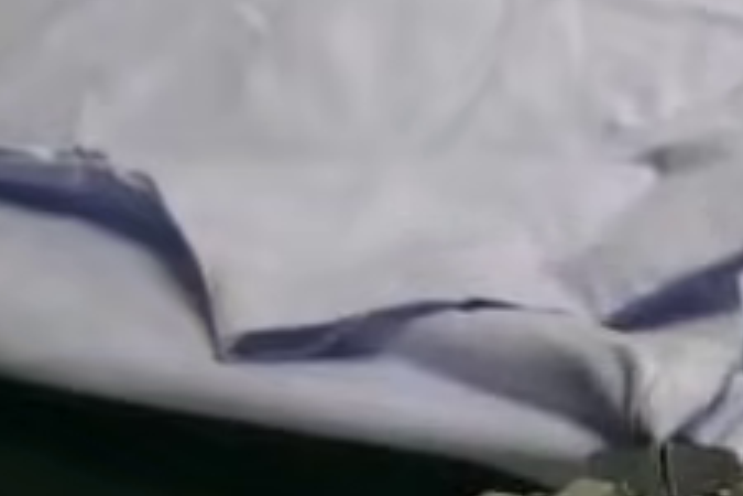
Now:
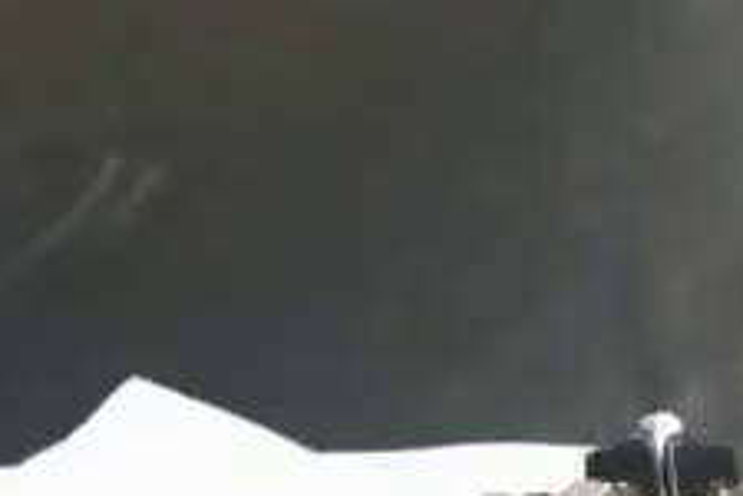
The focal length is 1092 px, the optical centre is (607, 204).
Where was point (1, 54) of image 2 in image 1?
out of view
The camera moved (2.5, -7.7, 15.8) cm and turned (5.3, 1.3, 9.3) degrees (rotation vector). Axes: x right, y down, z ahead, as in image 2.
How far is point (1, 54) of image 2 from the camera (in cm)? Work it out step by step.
Same point in image 1: out of view, so can't triangulate
Depth ≈ 40.7 cm
